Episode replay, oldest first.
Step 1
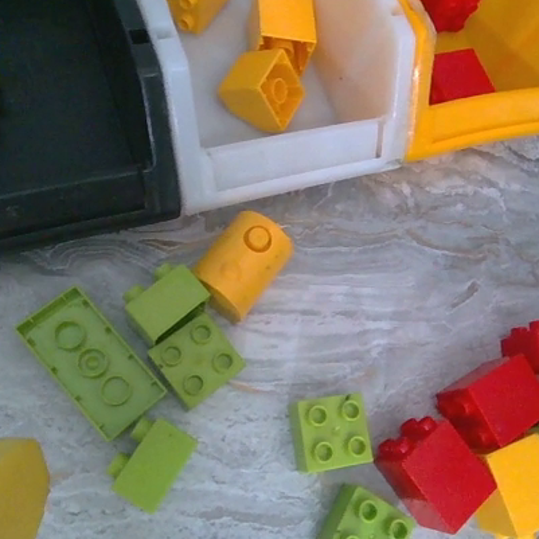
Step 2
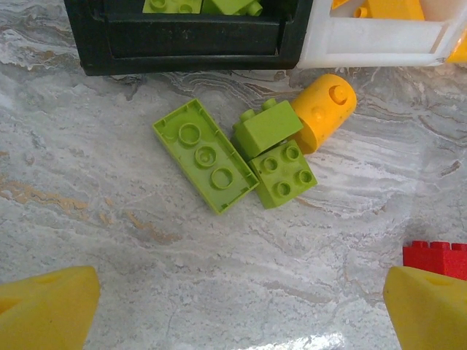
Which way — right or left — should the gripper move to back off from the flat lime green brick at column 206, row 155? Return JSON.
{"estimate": "right"}

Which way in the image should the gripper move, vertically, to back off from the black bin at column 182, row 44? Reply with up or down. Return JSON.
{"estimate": "down"}

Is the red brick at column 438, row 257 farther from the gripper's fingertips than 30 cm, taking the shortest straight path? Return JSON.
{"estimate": false}

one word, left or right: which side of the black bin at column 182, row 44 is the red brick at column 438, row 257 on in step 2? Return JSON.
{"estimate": "right"}

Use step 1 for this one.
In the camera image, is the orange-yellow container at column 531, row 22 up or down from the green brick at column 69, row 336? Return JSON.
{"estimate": "up"}

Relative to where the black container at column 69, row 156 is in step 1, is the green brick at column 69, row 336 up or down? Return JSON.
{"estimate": "down"}

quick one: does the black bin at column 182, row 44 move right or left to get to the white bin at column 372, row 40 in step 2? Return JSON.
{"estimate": "right"}

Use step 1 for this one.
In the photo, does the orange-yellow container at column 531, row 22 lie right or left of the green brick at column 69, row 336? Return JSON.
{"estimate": "right"}

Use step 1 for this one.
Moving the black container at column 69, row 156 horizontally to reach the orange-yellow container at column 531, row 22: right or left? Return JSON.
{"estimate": "right"}

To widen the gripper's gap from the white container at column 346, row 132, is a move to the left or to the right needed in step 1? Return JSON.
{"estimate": "left"}

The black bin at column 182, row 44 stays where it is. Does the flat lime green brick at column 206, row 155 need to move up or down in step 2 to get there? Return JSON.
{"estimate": "up"}

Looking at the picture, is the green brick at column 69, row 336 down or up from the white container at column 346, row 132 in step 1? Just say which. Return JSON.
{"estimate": "down"}

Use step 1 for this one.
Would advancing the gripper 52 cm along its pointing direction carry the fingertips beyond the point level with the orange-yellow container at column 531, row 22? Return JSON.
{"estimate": true}

